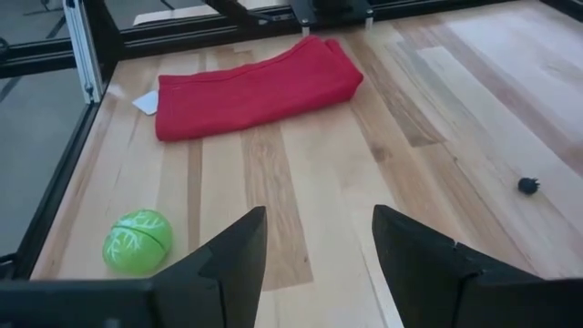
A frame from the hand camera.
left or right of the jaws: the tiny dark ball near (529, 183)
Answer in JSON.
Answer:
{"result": "right"}
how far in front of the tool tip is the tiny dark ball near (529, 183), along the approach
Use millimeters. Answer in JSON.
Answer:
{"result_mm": 142}
